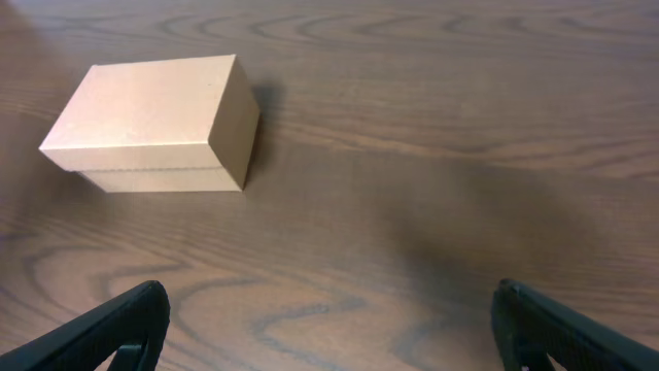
The width of the box is 15.6 cm.
